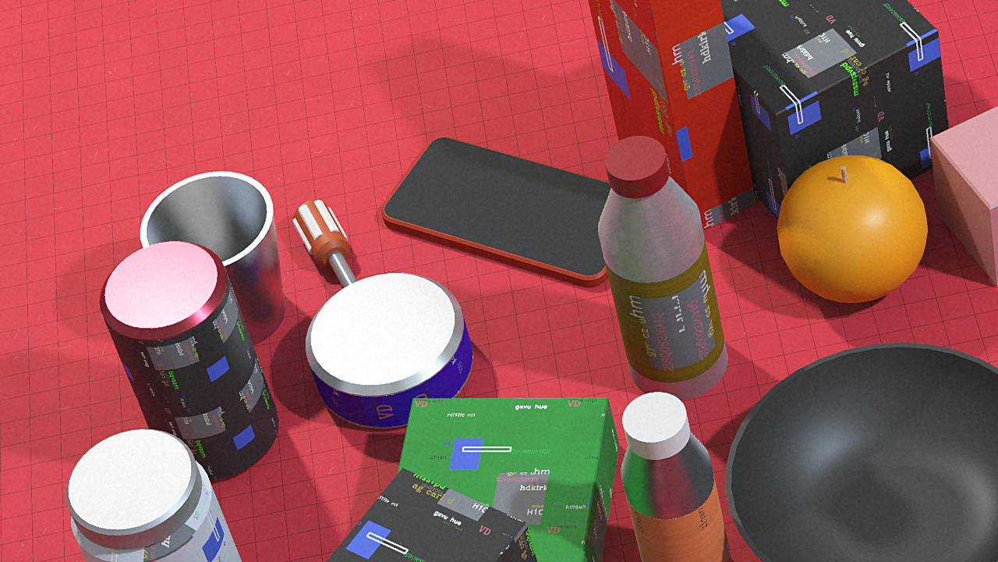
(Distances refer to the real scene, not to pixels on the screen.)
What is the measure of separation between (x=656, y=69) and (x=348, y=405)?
0.776ft

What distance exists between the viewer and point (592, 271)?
66.88 inches

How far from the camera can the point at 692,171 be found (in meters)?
1.68

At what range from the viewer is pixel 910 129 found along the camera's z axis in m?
1.69

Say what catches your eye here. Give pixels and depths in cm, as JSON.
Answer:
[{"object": "can", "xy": [388, 348], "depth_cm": 165.2}]

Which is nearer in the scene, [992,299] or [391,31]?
[992,299]

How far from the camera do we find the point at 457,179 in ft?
5.79

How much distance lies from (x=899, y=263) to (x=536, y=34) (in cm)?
31.8

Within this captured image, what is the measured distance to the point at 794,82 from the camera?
5.380 ft

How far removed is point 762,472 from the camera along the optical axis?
1.57 m

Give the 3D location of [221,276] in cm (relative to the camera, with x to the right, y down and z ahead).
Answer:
(-13.9, -0.2, 158.9)

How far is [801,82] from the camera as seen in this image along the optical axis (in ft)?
5.38

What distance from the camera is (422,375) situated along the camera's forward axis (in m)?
1.64

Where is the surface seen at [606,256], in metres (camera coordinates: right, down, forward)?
(0.054, -0.012, 1.577)

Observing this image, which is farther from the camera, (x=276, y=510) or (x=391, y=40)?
(x=391, y=40)

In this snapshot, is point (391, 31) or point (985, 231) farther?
point (391, 31)

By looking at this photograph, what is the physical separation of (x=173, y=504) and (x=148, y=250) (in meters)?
0.18

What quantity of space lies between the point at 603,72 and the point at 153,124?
0.938ft
